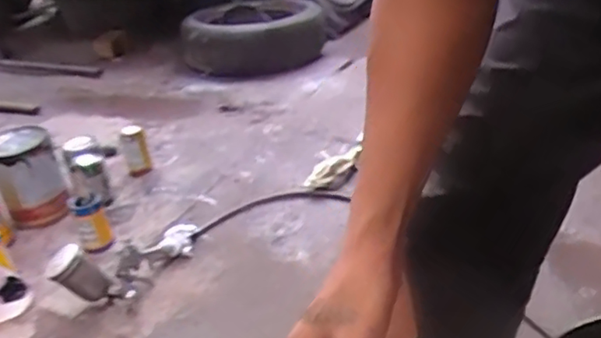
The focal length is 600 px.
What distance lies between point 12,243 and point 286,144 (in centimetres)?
74.6

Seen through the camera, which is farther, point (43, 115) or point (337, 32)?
point (337, 32)

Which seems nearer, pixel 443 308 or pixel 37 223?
pixel 443 308

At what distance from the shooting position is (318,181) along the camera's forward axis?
1507 mm

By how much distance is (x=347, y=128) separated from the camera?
1.718m

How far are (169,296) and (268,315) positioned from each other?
228 millimetres

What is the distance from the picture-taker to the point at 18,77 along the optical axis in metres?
2.376

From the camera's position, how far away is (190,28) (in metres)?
2.187

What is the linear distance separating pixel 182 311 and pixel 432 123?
87.8 centimetres

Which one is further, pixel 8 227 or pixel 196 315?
pixel 8 227

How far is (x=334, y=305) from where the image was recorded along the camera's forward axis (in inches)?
16.83

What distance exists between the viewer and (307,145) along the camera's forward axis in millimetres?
1690

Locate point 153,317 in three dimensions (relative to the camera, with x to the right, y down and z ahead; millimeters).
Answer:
(-289, 292, 1183)

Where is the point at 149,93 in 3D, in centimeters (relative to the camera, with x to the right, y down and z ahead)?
(-52.9, -26.3, 209.7)

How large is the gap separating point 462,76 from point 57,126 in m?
1.792

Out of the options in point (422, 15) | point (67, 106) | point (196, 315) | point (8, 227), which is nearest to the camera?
point (422, 15)

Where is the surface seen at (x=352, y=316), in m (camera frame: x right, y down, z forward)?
(0.036, 0.103, 0.419)

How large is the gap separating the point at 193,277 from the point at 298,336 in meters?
0.863

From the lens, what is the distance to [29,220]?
1441 millimetres

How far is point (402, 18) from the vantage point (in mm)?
427

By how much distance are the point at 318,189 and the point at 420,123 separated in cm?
106.4

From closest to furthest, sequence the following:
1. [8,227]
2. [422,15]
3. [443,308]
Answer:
1. [422,15]
2. [443,308]
3. [8,227]

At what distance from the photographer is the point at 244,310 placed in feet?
3.813
